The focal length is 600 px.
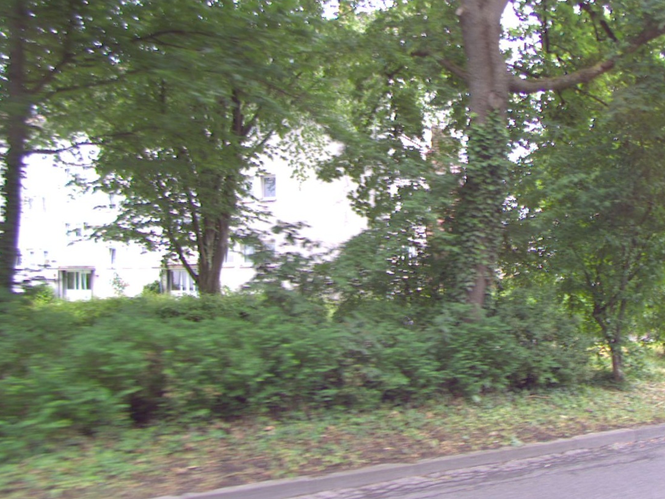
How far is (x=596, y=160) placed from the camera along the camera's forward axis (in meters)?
9.26

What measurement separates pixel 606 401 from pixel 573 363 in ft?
2.13

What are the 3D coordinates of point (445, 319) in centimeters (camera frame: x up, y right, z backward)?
(-75, 126, -662)

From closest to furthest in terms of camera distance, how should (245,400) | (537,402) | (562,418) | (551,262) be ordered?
(245,400) < (562,418) < (537,402) < (551,262)

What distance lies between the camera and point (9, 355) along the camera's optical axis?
17.0ft

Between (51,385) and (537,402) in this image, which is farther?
(537,402)

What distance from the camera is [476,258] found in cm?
724

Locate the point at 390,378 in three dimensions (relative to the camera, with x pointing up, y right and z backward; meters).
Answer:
(-1.29, 0.61, -6.16)

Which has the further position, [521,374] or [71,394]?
[521,374]

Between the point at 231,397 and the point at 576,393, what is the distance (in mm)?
4676

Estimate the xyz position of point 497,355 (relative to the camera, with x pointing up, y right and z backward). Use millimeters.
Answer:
(-1216, 1978, -7018)

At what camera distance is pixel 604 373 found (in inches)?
345

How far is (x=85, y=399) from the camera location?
486 centimetres

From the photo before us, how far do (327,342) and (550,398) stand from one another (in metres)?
3.07

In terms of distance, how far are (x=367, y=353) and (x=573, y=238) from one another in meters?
4.42

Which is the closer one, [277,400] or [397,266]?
[277,400]

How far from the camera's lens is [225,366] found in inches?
234

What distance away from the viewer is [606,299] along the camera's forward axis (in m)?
8.77

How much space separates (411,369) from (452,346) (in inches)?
26.8

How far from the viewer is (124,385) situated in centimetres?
506

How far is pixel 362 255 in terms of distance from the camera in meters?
7.86

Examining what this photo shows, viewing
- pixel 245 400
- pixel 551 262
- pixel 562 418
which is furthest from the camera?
pixel 551 262

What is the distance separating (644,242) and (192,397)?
25.4ft
